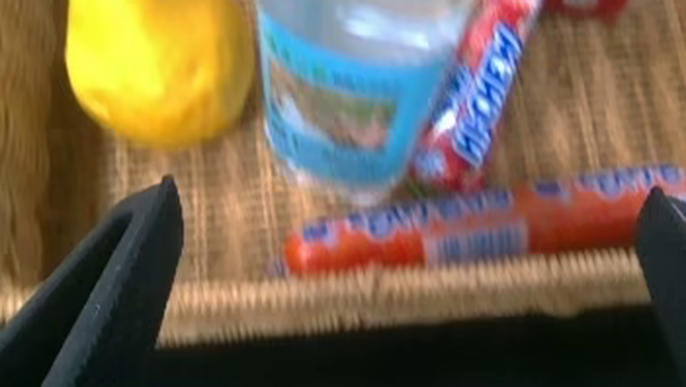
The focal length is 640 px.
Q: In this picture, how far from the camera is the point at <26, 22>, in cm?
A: It's roughly 25.7 centimetres from the lens.
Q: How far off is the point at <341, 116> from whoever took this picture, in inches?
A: 7.7 inches, roughly.
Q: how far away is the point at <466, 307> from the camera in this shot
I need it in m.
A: It's about 0.250 metres away.
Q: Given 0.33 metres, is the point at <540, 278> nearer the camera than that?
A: Yes
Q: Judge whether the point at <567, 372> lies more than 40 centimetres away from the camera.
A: No
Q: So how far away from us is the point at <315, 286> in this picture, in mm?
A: Its depth is about 190 millimetres.
